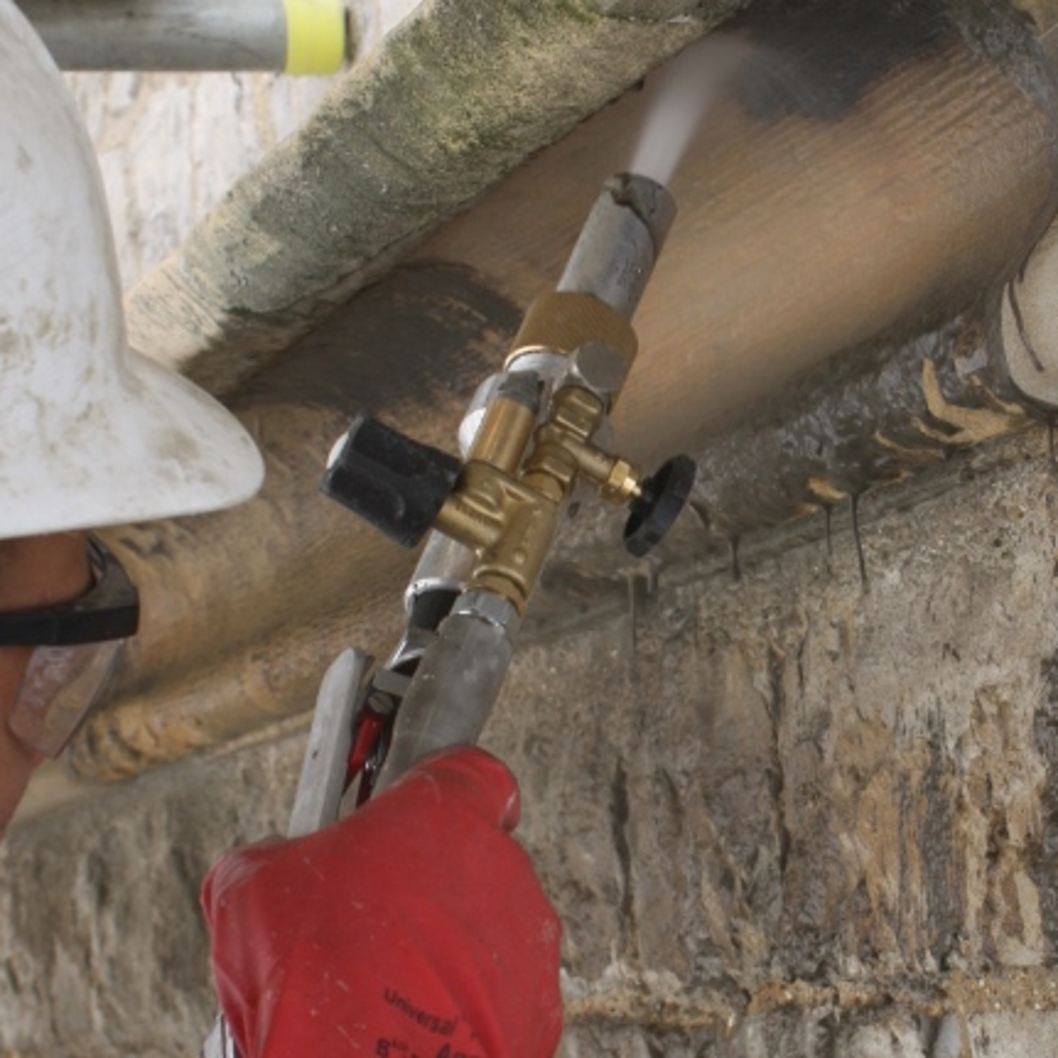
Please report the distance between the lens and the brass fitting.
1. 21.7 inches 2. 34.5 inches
2
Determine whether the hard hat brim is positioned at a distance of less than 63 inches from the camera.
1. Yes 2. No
1
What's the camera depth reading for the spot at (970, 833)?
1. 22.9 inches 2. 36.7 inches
2
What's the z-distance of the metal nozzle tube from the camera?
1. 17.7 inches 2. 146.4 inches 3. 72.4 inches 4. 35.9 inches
4
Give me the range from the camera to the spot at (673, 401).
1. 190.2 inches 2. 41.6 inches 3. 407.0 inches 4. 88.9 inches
2
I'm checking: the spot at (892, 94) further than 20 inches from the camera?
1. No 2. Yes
2
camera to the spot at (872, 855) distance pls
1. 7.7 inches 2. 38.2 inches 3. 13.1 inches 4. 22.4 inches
2
